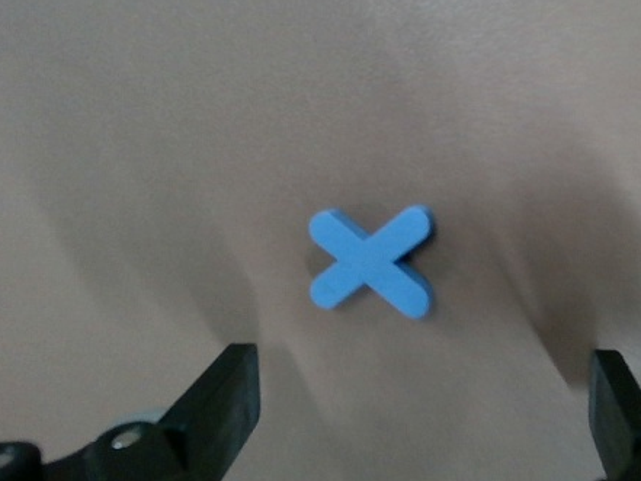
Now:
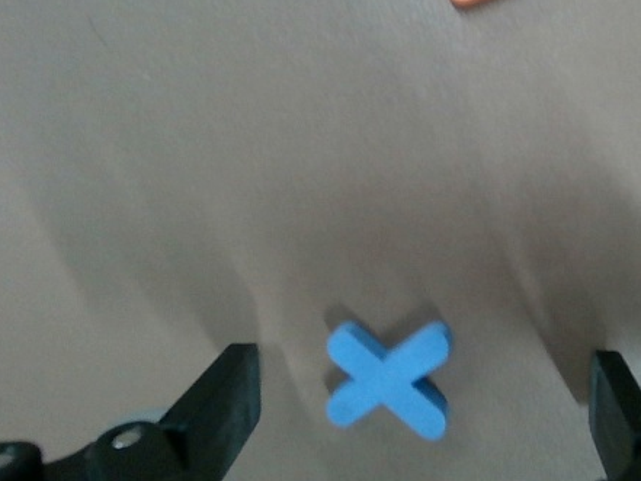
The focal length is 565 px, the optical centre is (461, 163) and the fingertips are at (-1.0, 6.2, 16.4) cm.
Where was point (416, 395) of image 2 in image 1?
[399, 274]
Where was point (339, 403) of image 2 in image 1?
[322, 284]
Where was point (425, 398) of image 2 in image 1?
[407, 277]
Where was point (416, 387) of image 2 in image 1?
[398, 265]
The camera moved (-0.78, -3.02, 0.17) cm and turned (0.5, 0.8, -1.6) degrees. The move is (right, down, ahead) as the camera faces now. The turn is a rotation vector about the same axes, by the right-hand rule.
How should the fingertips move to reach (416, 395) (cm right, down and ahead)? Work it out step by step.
Match in image 1: (399, 274)
Lens distortion: small
With the camera's turn undone = (399, 274) rotated by (-0.5, -0.8, 1.6) degrees = (388, 277)
Disparity in y = 277 − 395 = -118 px
Pixels from centre = 277 − 163 = 114 px
Depth = (focal length × move down − pixels from centre × move ahead) ÷ disparity = (565 × (-3.02) − 114 × 0.17) ÷ (-118) = (-1706.3 − 19.38) ÷ (-118) = -1725.68 ÷ (-118) = 14.6 cm
Right of the camera = (x − centre x) × depth ÷ focal length = (416 − 461) × 14.6 ÷ 565 = -1.2 cm
Down from the camera = (y − centre y) × depth ÷ focal length = (395 − 163) × 14.6 ÷ 565 = 6.0 cm
From the fingertips = (right, down, depth) − fingertips = (-1.2, 6.0, 14.6) − (-1.0, 6.2, 16.4) = (-0.2, -0.2, -1.8) cm
Would closing now pinch that exact spot? yes
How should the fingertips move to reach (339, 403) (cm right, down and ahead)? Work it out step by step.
Match in image 1: (322, 284)
Lens distortion: small
With the camera's turn undone = (322, 284) rotated by (-0.5, -0.8, 1.6) degrees = (310, 286)
Disparity in y = 286 − 403 = -117 px
Pixels from centre = 286 − 163 = 123 px
Depth = (focal length × move down − pixels from centre × move ahead) ÷ disparity = (565 × (-3.02) − 123 × 0.17) ÷ (-117) = (-1706.3 − 20.91) ÷ (-117) = -1727.21 ÷ (-117) = 14.8 cm
Right of the camera = (x − centre x) × depth ÷ focal length = (339 − 461) × 14.8 ÷ 565 = -3.2 cm
Down from the camera = (y − centre y) × depth ÷ focal length = (403 − 163) × 14.8 ÷ 565 = 6.3 cm
From the fingertips = (right, down, depth) − fingertips = (-3.2, 6.3, 14.8) − (-1.0, 6.2, 16.4) = (-2.2, 0.1, -1.6) cm
Would closing now pinch that exact spot? maybe
